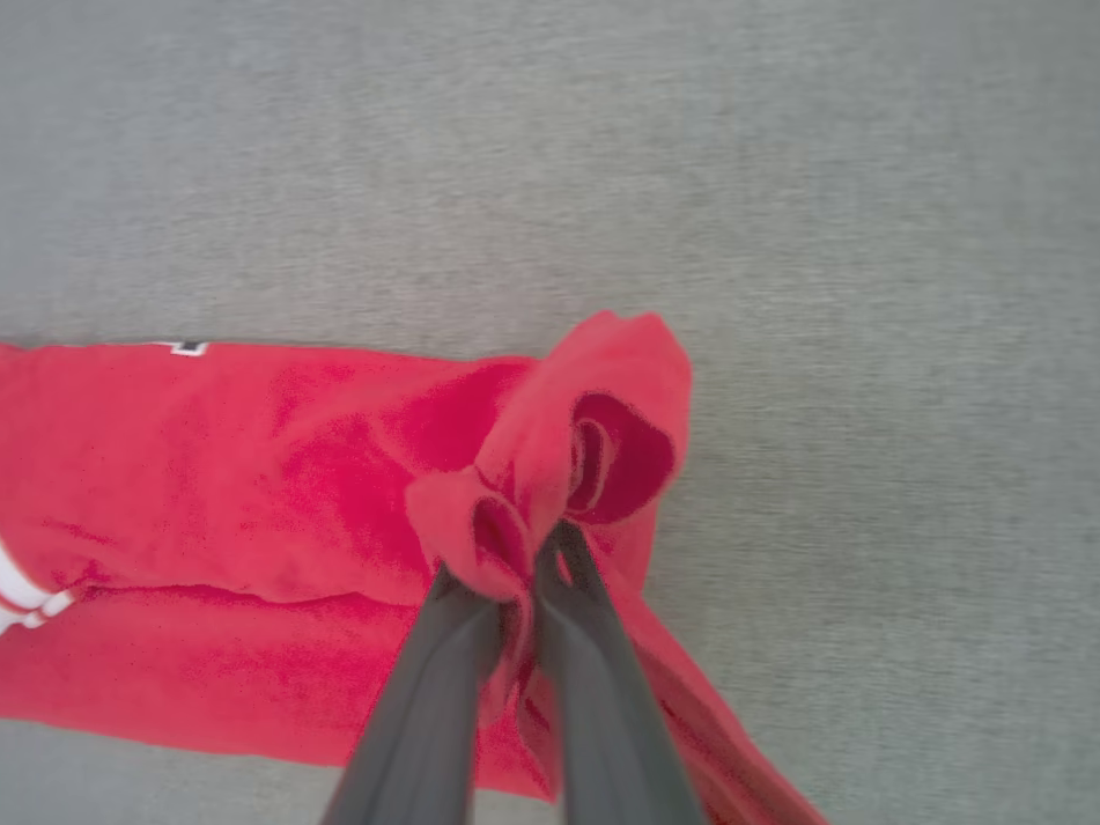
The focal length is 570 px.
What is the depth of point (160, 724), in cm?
19.4
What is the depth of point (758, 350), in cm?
15.7
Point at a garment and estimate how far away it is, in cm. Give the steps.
Position in the image: (124, 531)
Edge pixels: (297, 347), (297, 759)
Span in the image = 759 - 347 = 412 px
Real span ≈ 13.4 cm
Depth = focal length · real span / span in the image = 570 · 13.4 / 412 = 18.5 cm
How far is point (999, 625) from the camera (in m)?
0.142
